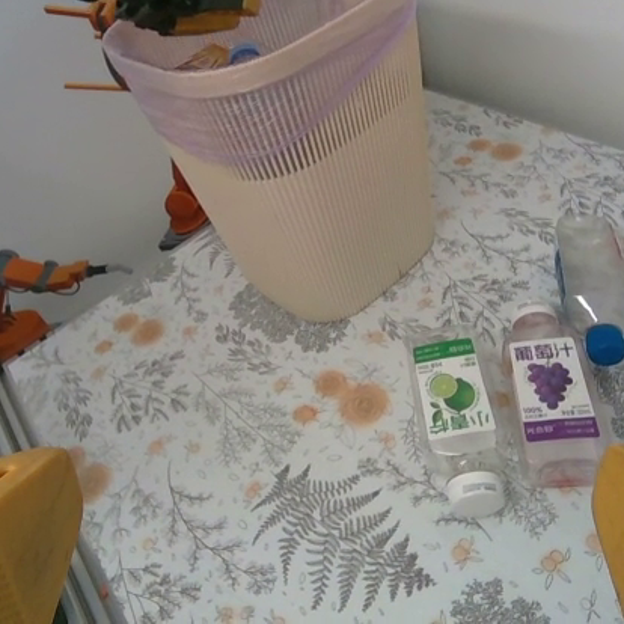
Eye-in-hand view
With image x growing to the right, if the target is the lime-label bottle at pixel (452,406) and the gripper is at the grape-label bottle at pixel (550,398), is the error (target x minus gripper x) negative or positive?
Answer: Negative
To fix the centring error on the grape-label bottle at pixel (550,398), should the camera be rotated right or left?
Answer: Right
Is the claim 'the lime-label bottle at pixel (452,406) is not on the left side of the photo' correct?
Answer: Yes
